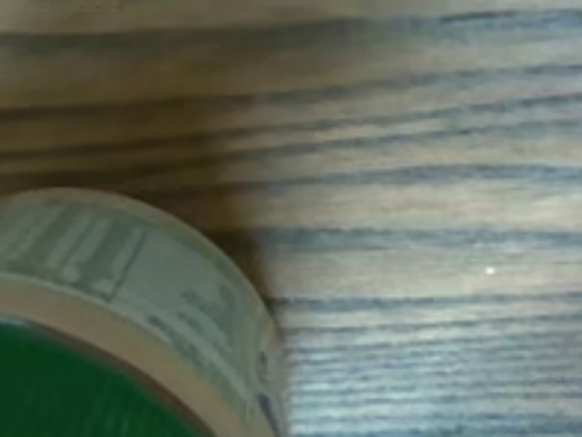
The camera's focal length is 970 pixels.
Compute the depth difference, the surface at (295, 254) minus the surface at (25, 411). In inches, please. Round it. Just the number.
3
Compute the depth difference, the surface at (378, 57) minus the surface at (126, 254). In inches, please. Round it. Just the number.
1
Give the depth of the surface at (512, 292) relative to the camera. In inches, please. Round it. Just the number.
6
